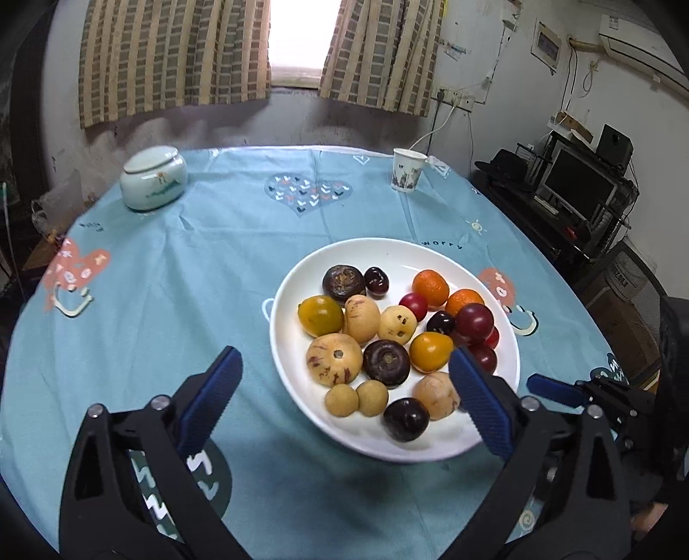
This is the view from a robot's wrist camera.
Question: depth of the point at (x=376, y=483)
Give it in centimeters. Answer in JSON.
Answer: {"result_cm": 15.5}

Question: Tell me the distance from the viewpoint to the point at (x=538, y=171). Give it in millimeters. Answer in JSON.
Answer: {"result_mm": 1176}

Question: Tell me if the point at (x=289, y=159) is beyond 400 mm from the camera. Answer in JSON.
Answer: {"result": true}

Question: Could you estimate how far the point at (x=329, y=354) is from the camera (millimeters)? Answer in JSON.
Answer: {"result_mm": 197}

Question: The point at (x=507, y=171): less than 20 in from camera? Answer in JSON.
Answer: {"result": false}

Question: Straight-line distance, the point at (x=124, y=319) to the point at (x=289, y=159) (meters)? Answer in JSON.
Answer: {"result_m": 0.475}

